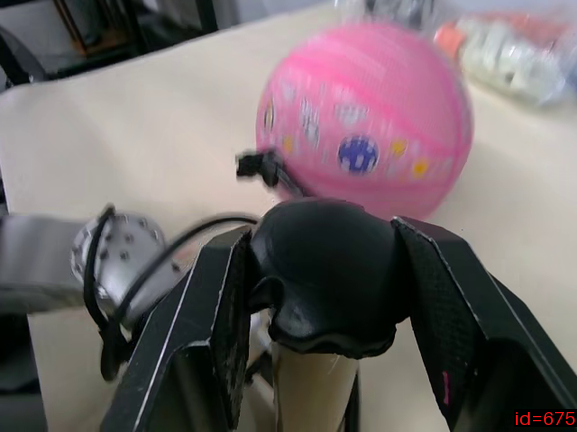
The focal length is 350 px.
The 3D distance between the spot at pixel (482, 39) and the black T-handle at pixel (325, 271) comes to 576 mm.
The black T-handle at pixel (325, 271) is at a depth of 75 mm.
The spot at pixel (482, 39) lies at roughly 506 mm from the camera.
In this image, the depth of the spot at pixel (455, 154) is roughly 260 mm.
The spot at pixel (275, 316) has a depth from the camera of 73 mm.
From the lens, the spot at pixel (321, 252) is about 77 mm away.
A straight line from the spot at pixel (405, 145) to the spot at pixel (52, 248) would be 246 mm long.
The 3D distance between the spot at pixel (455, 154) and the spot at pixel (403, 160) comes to 50 mm.
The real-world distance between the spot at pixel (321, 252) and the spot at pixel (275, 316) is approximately 17 mm.
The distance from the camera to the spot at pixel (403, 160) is 240 mm.
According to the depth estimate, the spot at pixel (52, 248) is 232 mm from the camera.
